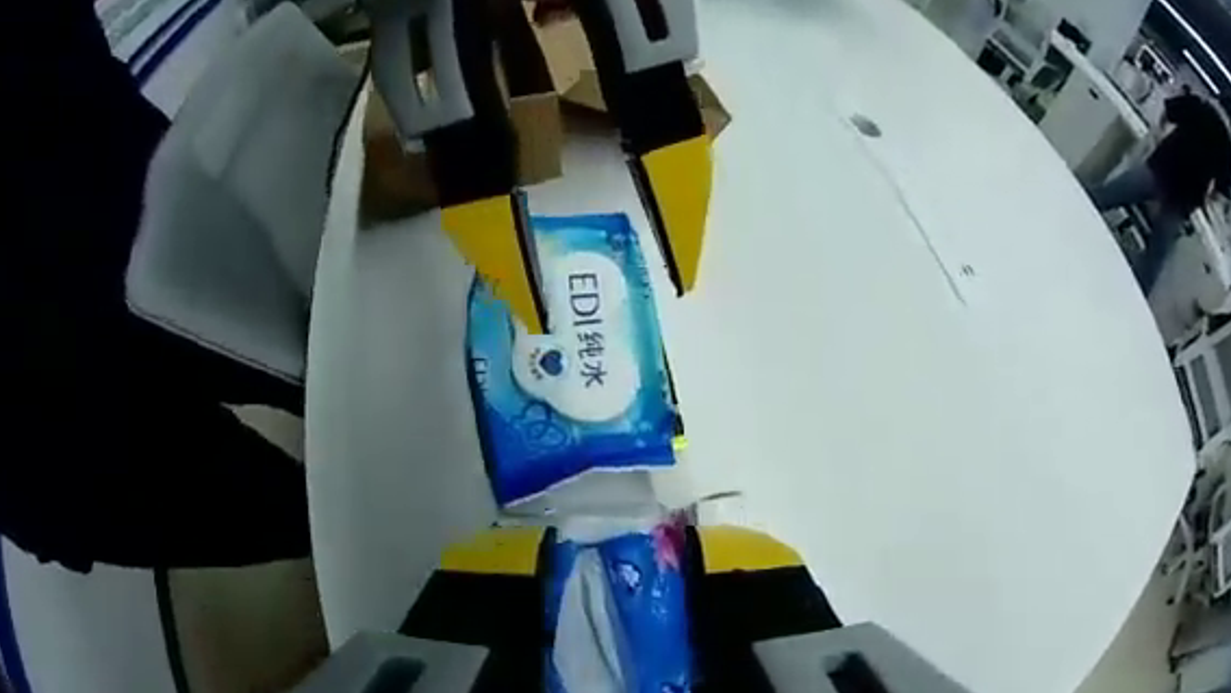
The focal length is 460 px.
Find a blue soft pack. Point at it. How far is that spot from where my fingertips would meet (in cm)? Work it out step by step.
Where the fingertips would meet: at (654, 513), depth ≈ 12.8 cm
Blue soft pack: at (574, 400), depth ≈ 25.7 cm
Ahead = object depth − fingertip depth = 25.7 − 12.8 = 12.9 cm
Right of the fingertips ≈ -3.5 cm
Down from the fingertips ≈ -1.4 cm
Distance = √(ahead² + right² + down²) = √(12.9² + (-3.5)² + (-1.4)²) = 13.4 cm
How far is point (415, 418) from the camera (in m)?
0.28
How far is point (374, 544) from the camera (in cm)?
23.9
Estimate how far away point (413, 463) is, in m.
0.27
